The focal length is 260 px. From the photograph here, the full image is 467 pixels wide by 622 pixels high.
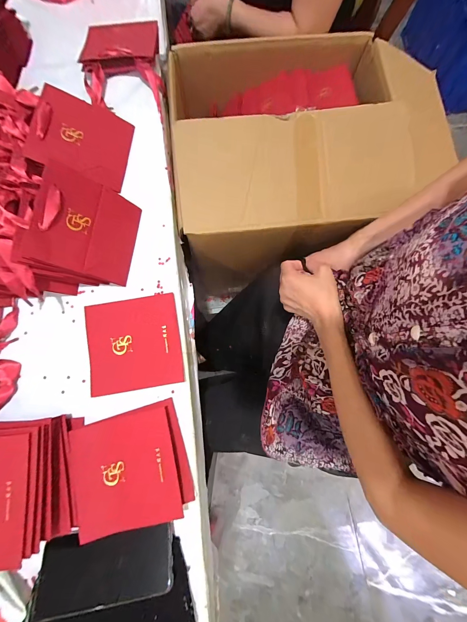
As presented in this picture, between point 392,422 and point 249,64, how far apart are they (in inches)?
27.71

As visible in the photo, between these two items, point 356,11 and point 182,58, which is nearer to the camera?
point 182,58

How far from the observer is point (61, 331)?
40.6cm

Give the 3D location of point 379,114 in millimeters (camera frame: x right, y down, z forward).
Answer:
(250, -337, 438)

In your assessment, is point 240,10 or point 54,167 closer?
point 54,167

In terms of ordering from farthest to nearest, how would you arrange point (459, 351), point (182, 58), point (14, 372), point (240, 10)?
1. point (240, 10)
2. point (182, 58)
3. point (14, 372)
4. point (459, 351)

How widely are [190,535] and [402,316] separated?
1.259 ft

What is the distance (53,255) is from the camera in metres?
0.339

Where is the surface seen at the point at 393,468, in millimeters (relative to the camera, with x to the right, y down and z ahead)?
(165, 162, 264)

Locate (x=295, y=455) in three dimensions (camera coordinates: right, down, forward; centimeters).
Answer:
(11.2, 26.2, 46.5)

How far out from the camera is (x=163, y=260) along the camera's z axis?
42.8 cm

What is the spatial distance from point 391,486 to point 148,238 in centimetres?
46.7

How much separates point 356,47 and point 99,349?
2.506ft

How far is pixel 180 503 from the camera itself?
334mm

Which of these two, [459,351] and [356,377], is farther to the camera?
[356,377]

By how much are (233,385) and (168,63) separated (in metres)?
0.677

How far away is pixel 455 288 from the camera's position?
19.6 centimetres

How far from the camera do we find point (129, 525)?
1.073ft

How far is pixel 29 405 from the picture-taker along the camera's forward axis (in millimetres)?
379

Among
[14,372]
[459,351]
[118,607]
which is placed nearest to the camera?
[459,351]

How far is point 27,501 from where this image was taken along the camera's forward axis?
30.0 cm

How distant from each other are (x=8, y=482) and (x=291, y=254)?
0.565m

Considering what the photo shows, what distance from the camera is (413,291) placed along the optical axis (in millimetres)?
229
